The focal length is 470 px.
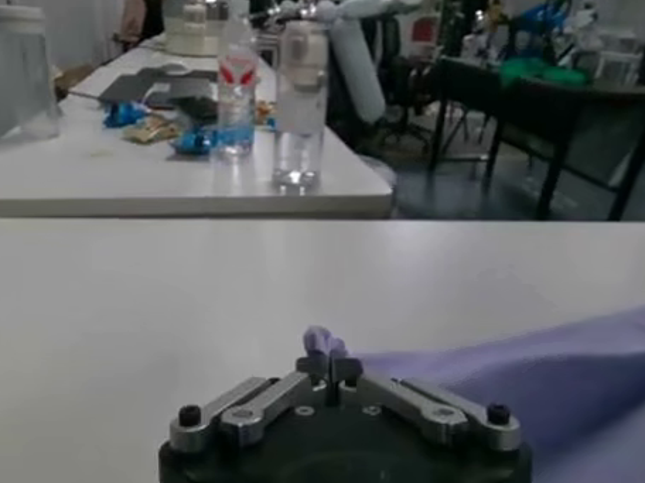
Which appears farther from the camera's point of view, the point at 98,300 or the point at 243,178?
the point at 243,178

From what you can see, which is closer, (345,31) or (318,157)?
(318,157)

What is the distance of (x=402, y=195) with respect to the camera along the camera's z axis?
9.626 ft

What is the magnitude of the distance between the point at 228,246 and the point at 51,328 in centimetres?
18.4

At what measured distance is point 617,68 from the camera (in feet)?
18.982

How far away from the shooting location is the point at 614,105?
226.5cm

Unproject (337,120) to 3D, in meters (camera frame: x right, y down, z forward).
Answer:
(0.075, -0.648, 2.529)

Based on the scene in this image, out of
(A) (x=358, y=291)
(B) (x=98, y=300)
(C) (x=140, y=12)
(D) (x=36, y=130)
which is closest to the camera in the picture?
(B) (x=98, y=300)

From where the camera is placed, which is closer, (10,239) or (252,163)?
(10,239)

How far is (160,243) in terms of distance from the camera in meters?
0.462

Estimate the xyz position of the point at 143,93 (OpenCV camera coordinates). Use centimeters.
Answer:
(-42.1, -34.5, 107.7)

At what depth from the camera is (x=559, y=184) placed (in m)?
3.327

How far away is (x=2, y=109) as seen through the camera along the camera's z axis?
7.560 ft

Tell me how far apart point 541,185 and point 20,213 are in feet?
11.094

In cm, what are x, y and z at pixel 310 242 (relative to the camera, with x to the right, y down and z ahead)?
(-1.4, 0.1, 49.6)

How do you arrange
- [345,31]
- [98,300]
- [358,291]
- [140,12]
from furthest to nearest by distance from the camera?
[140,12]
[345,31]
[358,291]
[98,300]

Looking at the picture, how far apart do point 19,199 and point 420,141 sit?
382.8 centimetres

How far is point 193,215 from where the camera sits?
0.587m

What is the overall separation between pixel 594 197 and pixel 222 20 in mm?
2567

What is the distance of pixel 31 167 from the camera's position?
2.070ft

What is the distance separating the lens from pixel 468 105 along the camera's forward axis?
2.830 meters

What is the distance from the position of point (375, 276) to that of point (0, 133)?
2.577m

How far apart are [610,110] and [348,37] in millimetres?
1387
